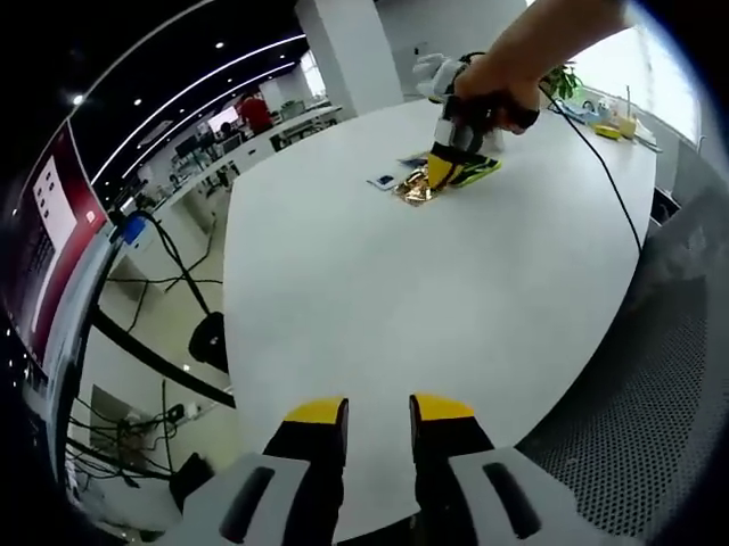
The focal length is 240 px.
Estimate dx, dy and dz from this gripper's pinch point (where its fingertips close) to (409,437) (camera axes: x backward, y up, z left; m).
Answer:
(-0.015, -0.051, -0.025)

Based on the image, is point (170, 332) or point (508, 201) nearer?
point (508, 201)

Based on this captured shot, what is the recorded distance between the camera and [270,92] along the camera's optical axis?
12.682 feet

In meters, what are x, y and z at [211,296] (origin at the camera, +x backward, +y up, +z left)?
(-1.666, -0.073, 1.364)

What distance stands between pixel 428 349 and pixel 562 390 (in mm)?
112

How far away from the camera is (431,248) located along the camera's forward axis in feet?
0.81

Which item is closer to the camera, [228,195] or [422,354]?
[422,354]

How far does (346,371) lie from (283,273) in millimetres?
163

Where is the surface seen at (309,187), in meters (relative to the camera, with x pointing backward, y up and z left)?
(-0.451, 0.206, 0.136)

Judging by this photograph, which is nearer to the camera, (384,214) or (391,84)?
(384,214)

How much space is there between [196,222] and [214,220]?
689mm

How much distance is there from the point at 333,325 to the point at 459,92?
293 mm

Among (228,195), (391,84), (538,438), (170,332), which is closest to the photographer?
(538,438)

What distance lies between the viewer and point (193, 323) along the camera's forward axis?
4.980 feet

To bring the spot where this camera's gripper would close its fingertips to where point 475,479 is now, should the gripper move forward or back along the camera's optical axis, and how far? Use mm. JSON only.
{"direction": "back", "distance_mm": 78}

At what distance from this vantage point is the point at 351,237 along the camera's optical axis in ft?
0.96

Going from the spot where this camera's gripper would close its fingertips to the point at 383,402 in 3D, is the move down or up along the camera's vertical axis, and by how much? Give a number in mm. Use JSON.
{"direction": "down", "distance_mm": 32}

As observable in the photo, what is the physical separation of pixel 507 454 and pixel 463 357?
0.374 feet

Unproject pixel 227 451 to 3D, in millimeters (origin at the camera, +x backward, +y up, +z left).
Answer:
(-821, -817, 739)

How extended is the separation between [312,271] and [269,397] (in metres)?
0.15

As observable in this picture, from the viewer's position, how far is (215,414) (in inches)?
38.25

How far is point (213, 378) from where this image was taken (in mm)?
1140

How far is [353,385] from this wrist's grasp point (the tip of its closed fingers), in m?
0.06

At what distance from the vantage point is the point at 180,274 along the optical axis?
81.73 inches

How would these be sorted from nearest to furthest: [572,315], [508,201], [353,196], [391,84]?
[572,315] < [508,201] < [353,196] < [391,84]

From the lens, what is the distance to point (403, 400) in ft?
0.52

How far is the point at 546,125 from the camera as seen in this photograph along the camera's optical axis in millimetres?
460
